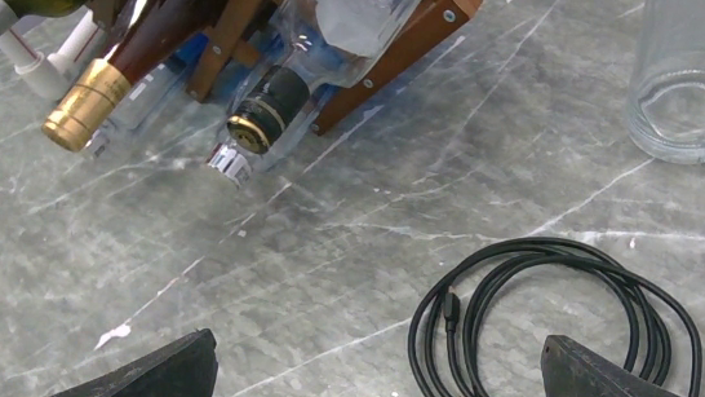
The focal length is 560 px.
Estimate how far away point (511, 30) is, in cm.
54.0
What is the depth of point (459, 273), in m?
0.41
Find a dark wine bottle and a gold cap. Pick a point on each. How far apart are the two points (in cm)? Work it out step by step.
Dark wine bottle: pixel (176, 1), depth ≈ 40.7 cm
Gold cap: pixel (84, 107), depth ≈ 38.4 cm
Offset in the image plane ≈ 10.0 cm
Depth offset = 40.7 − 38.4 = 2.3 cm
Straight-line distance = √(offset in the image plane² + depth offset²) = √(10.0² + 2.3²) = 10.3 cm
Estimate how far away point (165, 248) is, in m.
0.49
